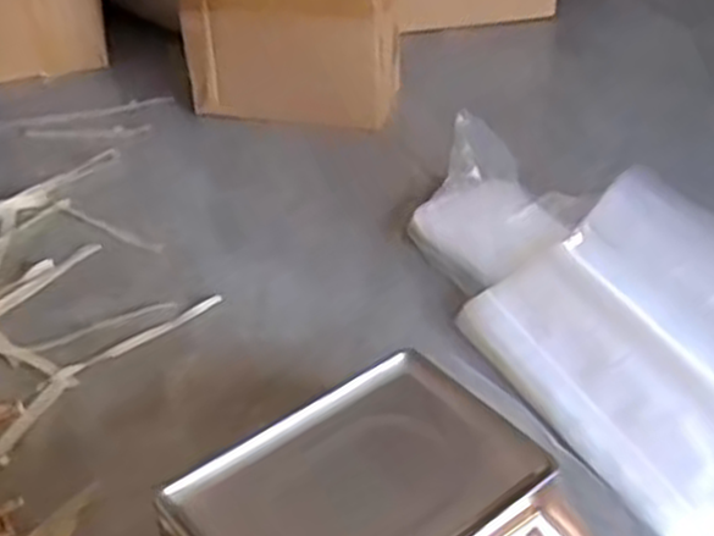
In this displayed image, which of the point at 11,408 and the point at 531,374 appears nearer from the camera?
the point at 11,408

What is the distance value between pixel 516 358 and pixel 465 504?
30.9cm

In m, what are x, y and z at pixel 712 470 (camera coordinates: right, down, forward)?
(0.404, 0.231, 1.054)

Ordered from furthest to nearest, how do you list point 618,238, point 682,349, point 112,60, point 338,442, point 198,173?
1. point 112,60
2. point 198,173
3. point 618,238
4. point 682,349
5. point 338,442

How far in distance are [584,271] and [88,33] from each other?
3.623 ft

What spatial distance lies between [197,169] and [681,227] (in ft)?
2.726

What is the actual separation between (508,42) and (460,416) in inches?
52.23

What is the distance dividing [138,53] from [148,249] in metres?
0.702

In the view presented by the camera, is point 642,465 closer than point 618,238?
Yes

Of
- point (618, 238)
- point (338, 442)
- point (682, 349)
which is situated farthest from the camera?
point (618, 238)

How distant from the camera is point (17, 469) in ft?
3.810

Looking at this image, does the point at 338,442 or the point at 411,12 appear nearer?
the point at 338,442

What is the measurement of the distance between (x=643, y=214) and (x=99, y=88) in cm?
113.8

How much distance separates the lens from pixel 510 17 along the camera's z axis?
2118 mm

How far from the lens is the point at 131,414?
1237mm

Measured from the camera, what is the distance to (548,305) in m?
1.262

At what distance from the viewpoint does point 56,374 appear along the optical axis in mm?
1230

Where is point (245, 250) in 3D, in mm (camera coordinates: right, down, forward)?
(-177, -26, 1580)

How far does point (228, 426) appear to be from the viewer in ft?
4.152

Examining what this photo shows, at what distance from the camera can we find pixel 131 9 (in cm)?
200.7

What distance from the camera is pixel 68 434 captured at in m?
1.202

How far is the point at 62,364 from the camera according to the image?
127.7 centimetres

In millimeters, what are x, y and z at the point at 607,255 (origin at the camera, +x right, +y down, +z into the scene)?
(342, -17, 1291)
